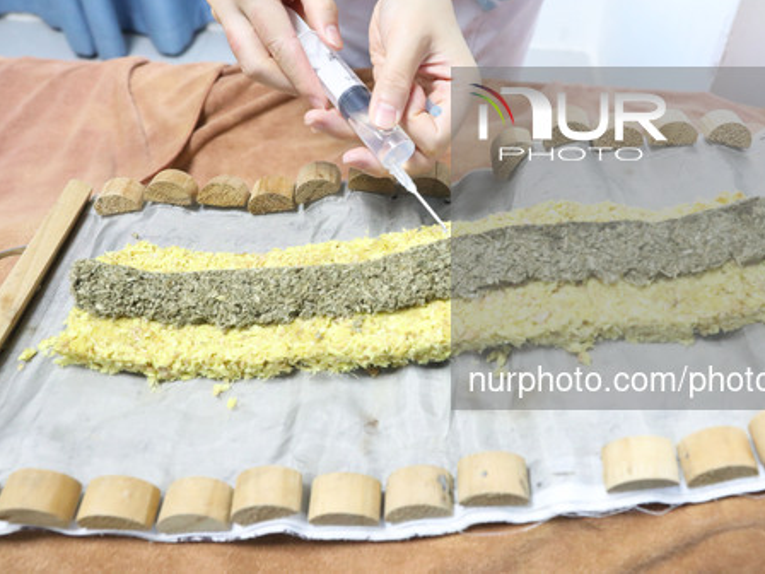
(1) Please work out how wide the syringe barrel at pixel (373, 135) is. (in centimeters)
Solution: 1.9 cm
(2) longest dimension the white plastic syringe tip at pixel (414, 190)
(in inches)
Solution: 1.7 in
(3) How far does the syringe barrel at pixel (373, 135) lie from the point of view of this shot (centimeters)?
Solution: 45.5 cm
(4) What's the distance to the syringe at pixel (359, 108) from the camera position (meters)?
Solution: 0.451 m
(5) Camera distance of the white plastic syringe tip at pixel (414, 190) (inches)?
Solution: 18.0 in
